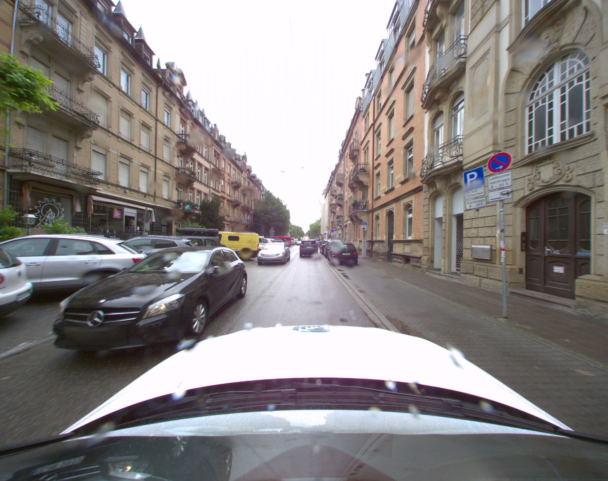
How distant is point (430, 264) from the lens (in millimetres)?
10487

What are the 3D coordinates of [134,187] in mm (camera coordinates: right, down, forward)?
(-14364, -4178, 18803)

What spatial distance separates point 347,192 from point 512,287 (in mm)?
27666

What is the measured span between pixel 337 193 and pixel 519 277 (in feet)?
107

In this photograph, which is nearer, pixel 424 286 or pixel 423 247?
pixel 424 286

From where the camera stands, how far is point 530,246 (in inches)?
239

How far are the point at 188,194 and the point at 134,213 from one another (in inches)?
371

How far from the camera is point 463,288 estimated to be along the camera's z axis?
6866 mm

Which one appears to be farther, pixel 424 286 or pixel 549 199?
pixel 424 286

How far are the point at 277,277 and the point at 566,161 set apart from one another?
9.01m

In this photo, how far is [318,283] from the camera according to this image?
26.1ft

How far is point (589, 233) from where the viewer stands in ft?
15.4

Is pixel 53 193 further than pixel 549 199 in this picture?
Yes

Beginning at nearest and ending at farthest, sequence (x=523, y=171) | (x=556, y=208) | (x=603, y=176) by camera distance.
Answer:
(x=603, y=176) < (x=556, y=208) < (x=523, y=171)

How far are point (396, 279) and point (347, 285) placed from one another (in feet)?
8.17

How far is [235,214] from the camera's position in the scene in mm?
44871

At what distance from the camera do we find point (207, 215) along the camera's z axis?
25.0 m

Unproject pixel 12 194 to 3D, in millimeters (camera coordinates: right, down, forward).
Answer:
(-14187, -2110, 10900)

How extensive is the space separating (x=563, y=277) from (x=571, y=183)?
214 centimetres

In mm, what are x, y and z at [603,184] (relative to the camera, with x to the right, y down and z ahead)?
(5605, -1016, 4318)

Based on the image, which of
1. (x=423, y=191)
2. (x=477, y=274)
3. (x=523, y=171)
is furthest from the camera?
(x=423, y=191)

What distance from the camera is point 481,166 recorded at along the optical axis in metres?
5.06

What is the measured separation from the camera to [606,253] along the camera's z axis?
4256 mm
